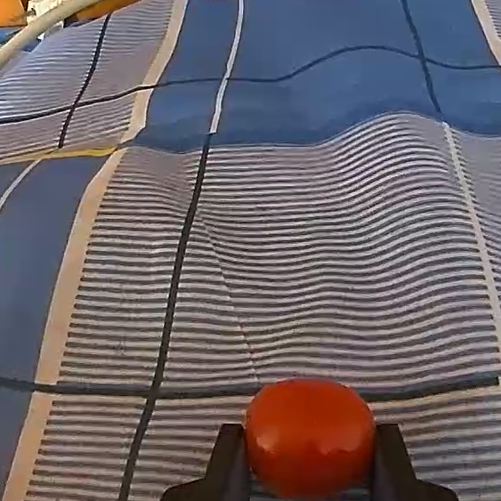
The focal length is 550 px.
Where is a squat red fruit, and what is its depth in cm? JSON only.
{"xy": [310, 449], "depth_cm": 10.8}
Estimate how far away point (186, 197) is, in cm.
18.8
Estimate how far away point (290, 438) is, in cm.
10.9
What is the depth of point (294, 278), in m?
0.161
